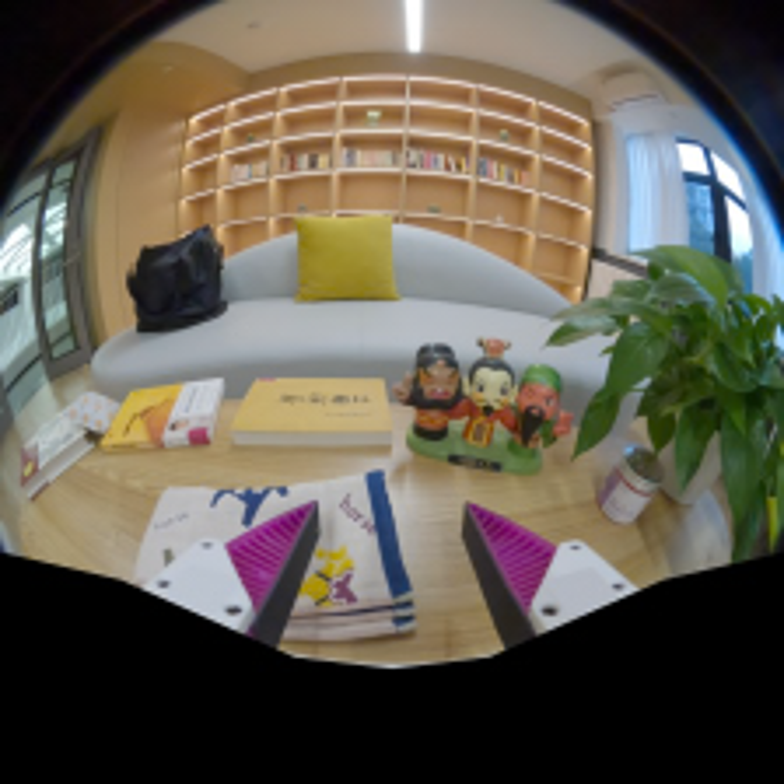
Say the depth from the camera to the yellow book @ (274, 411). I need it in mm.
Along the camera's viewing axis, the yellow book @ (274, 411) is 379 mm out.

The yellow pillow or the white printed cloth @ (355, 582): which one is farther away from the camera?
Comparing how far the yellow pillow and the white printed cloth @ (355, 582) are from the camera, the farther is the yellow pillow.

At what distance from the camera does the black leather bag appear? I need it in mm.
From the lens, the black leather bag is about 769 mm away.

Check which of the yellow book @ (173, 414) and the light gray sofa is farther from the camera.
When the yellow book @ (173, 414) and the light gray sofa are compared by camera distance, the farther is the light gray sofa.

